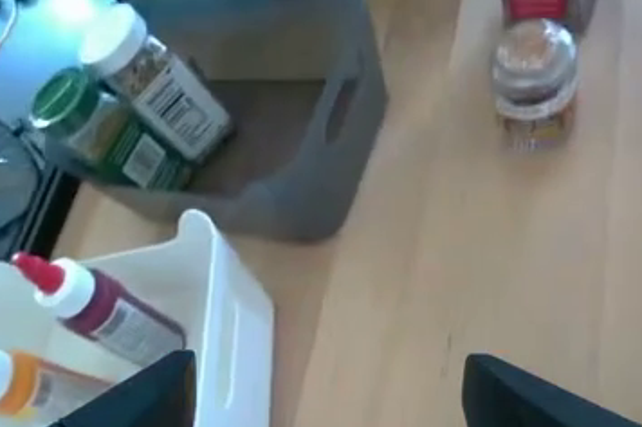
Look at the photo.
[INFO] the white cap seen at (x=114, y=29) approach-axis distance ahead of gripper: 274 mm
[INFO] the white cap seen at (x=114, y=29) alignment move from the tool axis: 105 mm to the left, 75 mm up
